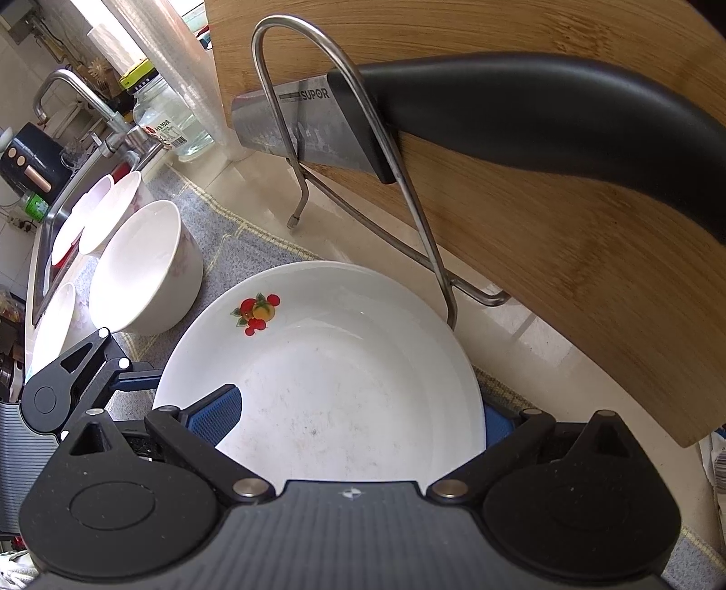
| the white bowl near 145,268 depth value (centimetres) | 24.5 |
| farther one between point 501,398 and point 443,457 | point 501,398 |
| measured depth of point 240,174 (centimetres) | 30.4 |
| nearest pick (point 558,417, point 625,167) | point 625,167 |
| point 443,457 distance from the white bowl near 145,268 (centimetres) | 26.2 |
